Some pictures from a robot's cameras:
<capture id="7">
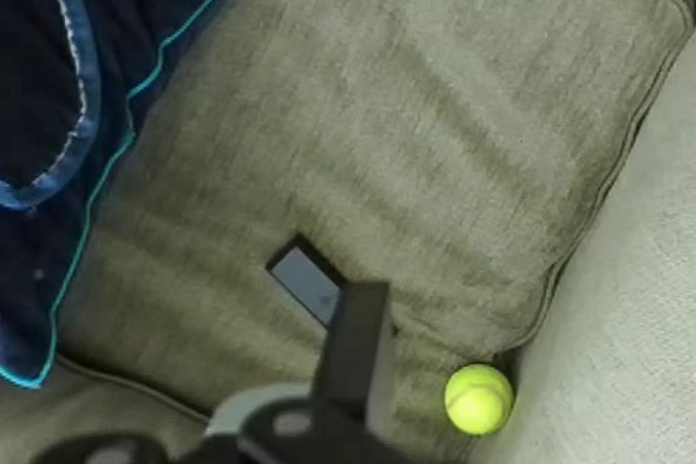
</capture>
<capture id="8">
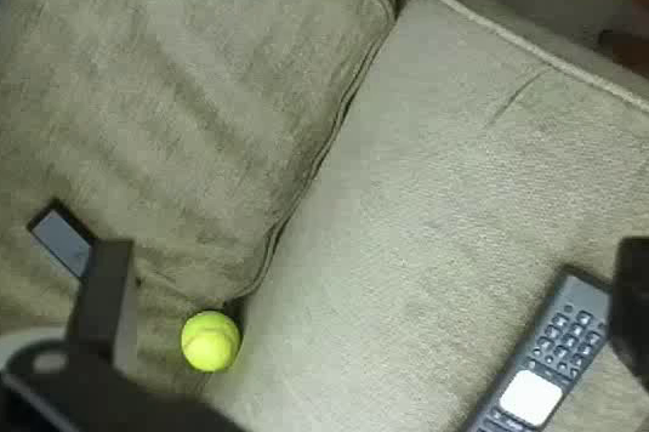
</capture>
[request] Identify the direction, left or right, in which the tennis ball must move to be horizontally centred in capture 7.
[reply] Left
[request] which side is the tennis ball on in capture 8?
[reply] Left
